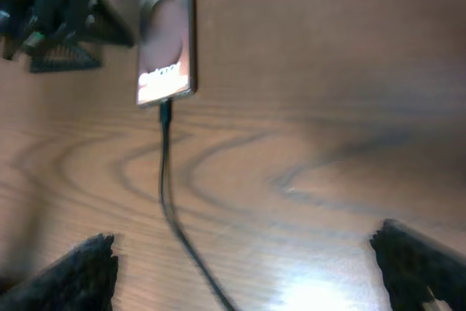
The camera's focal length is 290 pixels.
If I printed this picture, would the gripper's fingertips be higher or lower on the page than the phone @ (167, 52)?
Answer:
Lower
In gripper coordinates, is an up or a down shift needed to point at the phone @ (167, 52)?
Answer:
Up
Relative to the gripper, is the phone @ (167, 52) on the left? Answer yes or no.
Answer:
Yes
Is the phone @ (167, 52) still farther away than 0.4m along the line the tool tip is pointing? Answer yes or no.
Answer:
No
